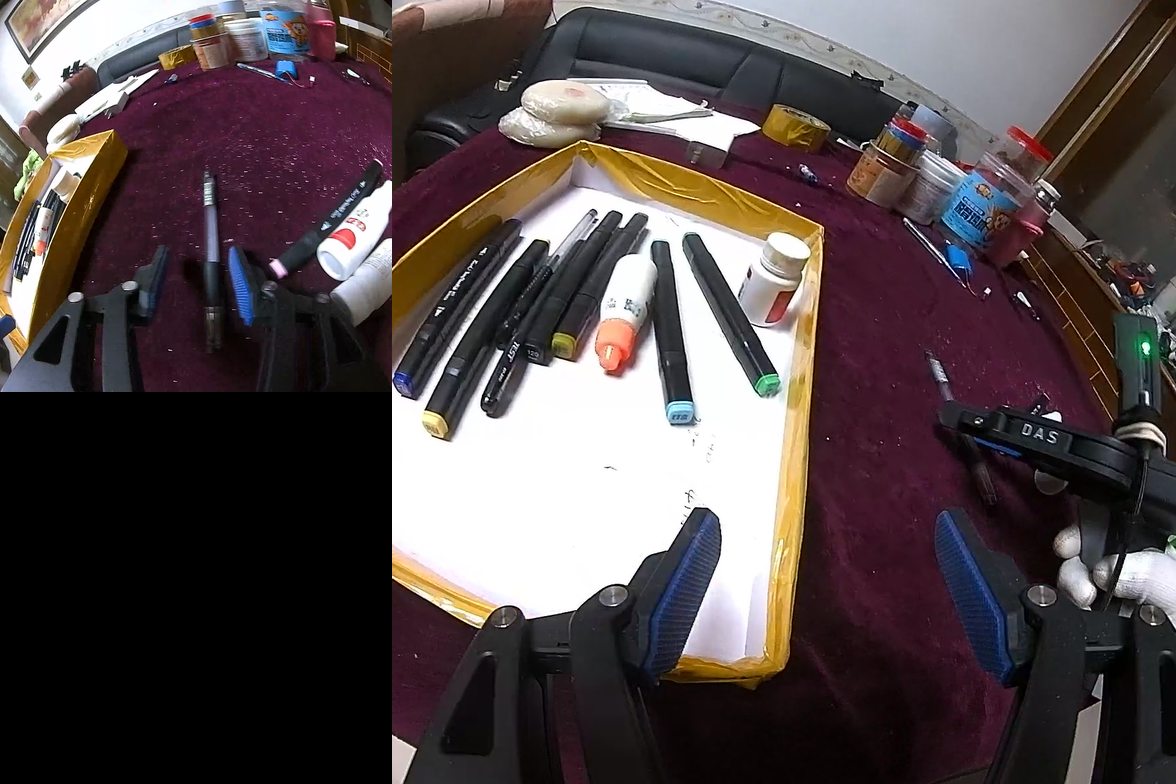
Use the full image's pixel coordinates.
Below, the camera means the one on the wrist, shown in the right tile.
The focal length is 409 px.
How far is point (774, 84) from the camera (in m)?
1.11
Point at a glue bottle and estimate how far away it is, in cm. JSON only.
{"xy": [623, 313], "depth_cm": 18.3}
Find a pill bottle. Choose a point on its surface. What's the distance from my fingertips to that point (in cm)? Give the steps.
Where the fingertips would meet: pixel (827, 516), depth ~ 13.1 cm
Pill bottle: pixel (774, 279), depth ~ 22.8 cm
Ahead = object depth - fingertip depth = 22.8 - 13.1 = 9.7 cm
Right of the fingertips ~ -3.0 cm
Down from the fingertips ~ -11.1 cm
Straight-line distance = sqrt(ahead**2 + right**2 + down**2) = sqrt(9.7**2 + (-3.0)**2 + (-11.1)**2) = 15.0 cm
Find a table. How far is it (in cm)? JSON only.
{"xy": [893, 345], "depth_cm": 32.5}
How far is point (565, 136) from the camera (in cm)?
27.5
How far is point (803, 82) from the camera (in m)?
1.15
